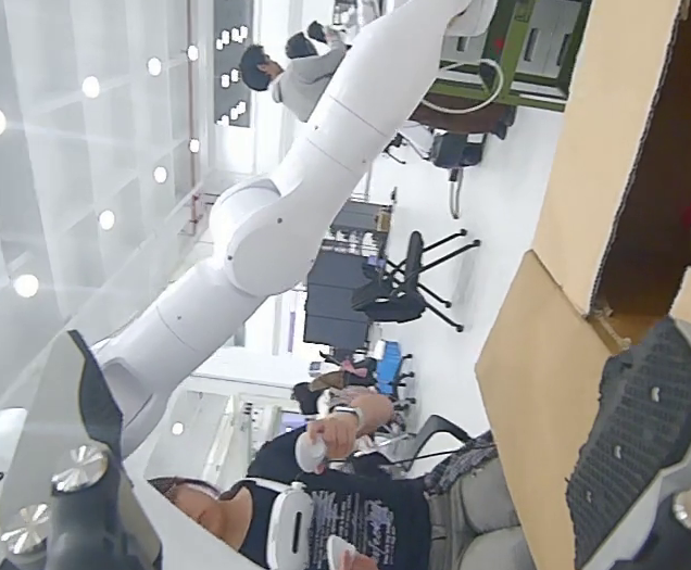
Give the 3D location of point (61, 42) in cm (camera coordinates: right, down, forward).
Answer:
(-277.7, -233.7, 509.1)

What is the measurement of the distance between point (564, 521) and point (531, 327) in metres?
0.131

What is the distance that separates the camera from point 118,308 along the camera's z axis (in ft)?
20.722

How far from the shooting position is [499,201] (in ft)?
10.209

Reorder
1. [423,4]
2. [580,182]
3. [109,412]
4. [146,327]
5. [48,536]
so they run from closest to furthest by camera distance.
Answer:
[48,536] < [109,412] < [580,182] < [423,4] < [146,327]

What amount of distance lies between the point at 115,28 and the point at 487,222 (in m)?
4.803

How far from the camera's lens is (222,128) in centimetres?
701.2

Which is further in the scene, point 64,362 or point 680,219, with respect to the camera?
point 680,219

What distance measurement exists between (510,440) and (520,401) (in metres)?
0.030

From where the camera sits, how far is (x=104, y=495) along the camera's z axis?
0.080 m

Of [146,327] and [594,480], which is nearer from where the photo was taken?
[594,480]

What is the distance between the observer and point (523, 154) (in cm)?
280.8

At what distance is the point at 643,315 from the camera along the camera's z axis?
0.896 feet

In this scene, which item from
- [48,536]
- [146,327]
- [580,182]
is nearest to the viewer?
[48,536]

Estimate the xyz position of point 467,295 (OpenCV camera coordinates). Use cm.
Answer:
(78.5, 8.8, 344.1)

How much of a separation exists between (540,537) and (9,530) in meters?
0.283

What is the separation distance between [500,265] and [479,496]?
6.731ft

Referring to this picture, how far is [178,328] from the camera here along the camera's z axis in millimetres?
588

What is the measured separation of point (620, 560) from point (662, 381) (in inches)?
1.24

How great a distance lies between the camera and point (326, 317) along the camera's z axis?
4.455m

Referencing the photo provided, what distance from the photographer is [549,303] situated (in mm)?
333

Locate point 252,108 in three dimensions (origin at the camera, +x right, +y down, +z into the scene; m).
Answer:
(-1.236, -2.238, 6.771)

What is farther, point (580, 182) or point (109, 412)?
point (580, 182)
